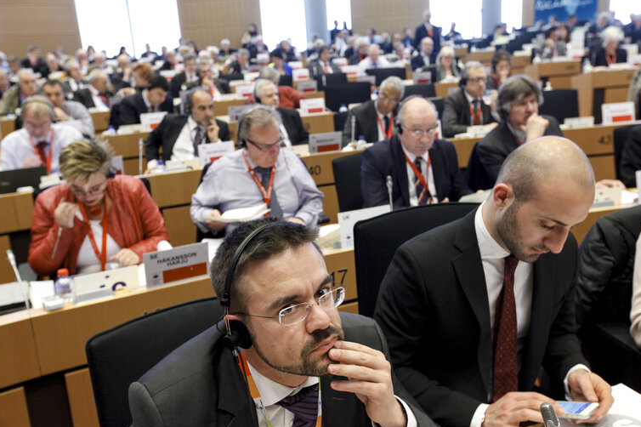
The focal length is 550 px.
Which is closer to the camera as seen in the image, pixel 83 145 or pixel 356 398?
pixel 356 398

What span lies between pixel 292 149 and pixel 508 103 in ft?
5.96

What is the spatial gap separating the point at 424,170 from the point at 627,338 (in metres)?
1.70

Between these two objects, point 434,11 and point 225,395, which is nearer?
point 225,395

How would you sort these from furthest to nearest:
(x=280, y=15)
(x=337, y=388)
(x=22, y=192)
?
1. (x=280, y=15)
2. (x=22, y=192)
3. (x=337, y=388)

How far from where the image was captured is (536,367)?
1.64 metres

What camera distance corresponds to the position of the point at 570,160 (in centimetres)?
140

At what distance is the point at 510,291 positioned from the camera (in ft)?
5.13

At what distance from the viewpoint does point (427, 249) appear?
1.57m

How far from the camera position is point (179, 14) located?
1650 cm

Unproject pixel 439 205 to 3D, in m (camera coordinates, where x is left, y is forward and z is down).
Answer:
(-0.45, 2.07, -0.03)

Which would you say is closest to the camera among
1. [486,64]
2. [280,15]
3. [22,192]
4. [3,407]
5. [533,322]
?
[533,322]

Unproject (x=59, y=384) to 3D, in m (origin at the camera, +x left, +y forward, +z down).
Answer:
(1.03, 2.15, 0.67)

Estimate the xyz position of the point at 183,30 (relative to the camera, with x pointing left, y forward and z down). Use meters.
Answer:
(4.17, 16.64, -5.57)

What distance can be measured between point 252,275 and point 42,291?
160cm

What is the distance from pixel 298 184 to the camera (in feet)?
11.1

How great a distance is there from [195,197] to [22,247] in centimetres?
153

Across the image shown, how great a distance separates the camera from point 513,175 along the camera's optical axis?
4.76 feet

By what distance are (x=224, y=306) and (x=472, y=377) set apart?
873 mm

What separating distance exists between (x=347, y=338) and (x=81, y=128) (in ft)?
18.5

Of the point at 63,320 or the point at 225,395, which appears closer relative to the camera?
the point at 225,395

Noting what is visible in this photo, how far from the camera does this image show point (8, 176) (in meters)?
3.84

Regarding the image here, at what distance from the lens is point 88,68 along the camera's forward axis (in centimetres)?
1185
